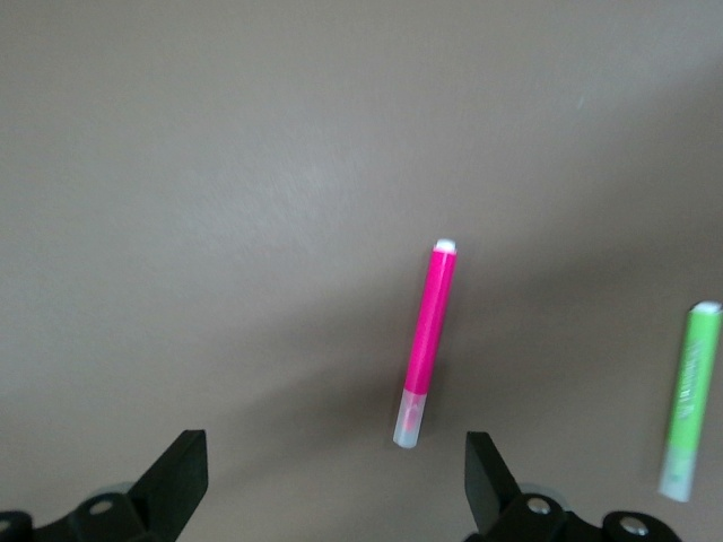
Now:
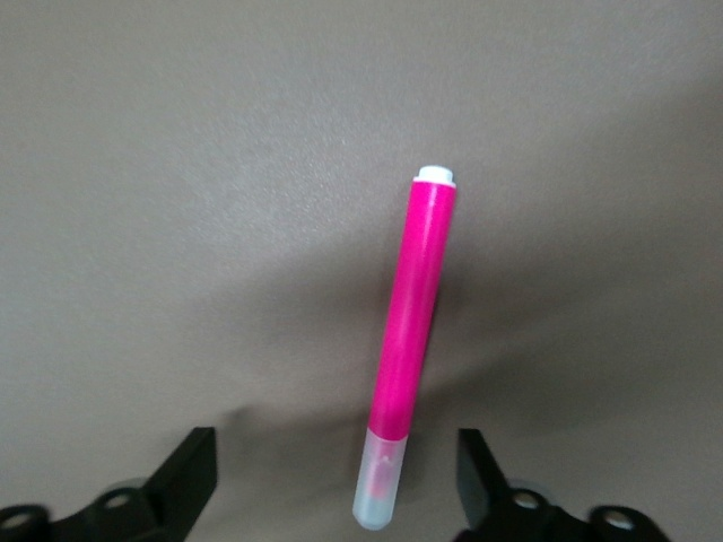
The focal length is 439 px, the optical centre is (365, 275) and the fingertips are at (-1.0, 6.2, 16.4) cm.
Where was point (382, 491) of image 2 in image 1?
[412, 426]
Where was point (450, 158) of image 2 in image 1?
[455, 229]
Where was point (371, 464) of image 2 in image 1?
[406, 409]
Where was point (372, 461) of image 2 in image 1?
[407, 407]
